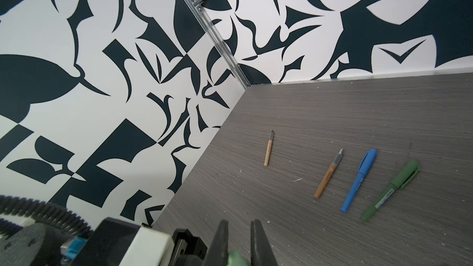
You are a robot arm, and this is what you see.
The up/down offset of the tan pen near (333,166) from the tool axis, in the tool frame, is 16.1 centimetres down.
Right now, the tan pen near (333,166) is 36.7 centimetres from the gripper tips.
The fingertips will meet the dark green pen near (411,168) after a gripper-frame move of 30.9 centimetres right, 11.2 centimetres down and 18.3 centimetres forward.
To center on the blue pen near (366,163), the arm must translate right.
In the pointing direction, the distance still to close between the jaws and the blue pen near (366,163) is 22.5 centimetres.
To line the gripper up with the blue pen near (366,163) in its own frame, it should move 26.3 centimetres right and 13.2 centimetres down.
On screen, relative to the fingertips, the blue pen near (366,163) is higher.
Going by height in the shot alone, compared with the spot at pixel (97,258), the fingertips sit higher.
